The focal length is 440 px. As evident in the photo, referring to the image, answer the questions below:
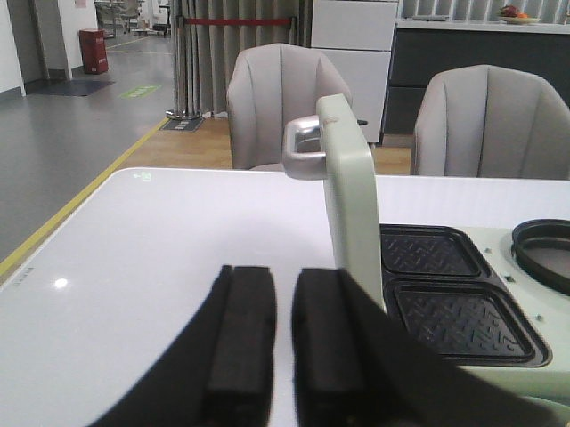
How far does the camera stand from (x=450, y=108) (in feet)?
4.36

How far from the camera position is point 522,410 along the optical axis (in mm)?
65

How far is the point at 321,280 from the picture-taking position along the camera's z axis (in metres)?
0.11

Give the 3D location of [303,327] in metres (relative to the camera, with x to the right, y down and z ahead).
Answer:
(0.004, 0.028, 0.093)

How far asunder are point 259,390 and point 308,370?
0.01 metres

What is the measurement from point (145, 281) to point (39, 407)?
19.4 centimetres

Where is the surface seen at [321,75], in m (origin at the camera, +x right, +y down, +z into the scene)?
(0.139, -0.458, 1.688)

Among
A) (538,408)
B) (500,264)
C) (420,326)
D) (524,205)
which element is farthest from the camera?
(524,205)

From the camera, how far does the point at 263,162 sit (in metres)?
1.76

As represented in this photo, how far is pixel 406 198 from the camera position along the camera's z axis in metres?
0.81

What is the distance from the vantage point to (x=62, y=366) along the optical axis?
1.430 ft

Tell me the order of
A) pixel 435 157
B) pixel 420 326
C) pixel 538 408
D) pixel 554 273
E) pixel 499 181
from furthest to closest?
pixel 435 157 → pixel 499 181 → pixel 554 273 → pixel 420 326 → pixel 538 408

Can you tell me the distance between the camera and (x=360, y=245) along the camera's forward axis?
32.2 centimetres

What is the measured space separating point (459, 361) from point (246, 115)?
1367mm

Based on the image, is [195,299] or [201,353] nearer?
[201,353]

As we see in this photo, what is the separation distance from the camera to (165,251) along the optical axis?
2.073ft

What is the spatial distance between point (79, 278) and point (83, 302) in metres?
0.05

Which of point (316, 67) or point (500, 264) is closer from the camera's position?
point (500, 264)

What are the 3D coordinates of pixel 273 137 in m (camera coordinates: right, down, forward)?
(-0.048, -0.227, 1.753)

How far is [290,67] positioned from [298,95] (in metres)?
0.11

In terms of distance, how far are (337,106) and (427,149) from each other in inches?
35.87

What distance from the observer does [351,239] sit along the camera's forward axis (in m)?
0.32

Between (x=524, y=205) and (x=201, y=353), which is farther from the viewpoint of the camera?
(x=524, y=205)
